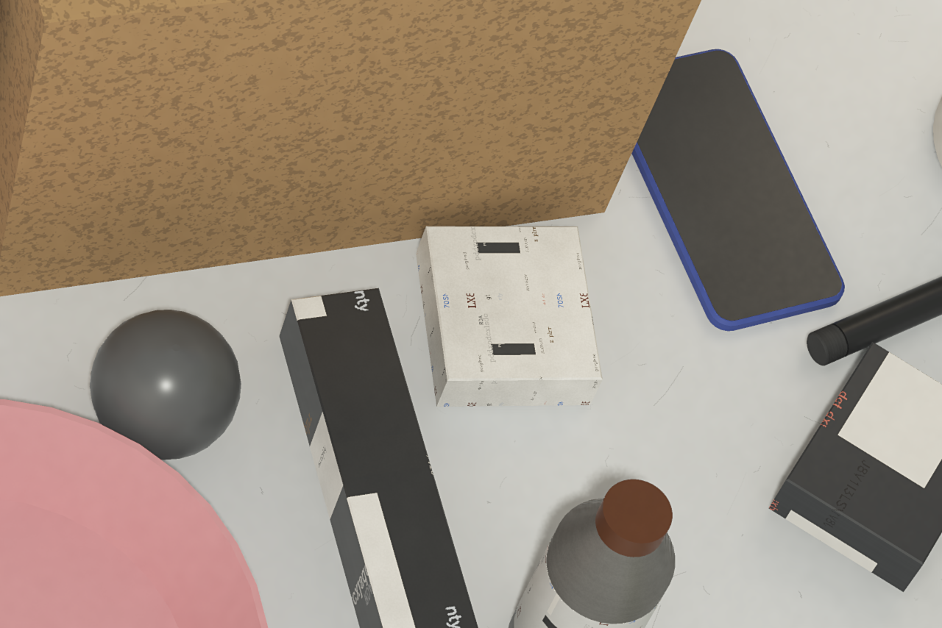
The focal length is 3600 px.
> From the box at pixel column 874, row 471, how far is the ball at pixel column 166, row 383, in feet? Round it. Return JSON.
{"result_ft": 1}
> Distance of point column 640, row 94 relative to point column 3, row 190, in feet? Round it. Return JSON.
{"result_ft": 1}
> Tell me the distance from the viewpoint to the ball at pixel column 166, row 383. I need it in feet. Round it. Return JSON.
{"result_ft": 5}
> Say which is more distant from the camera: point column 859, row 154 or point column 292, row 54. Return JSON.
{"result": "point column 859, row 154"}
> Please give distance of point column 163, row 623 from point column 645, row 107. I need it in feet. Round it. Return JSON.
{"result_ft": 1}
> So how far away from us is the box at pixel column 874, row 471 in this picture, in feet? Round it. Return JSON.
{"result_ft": 5}
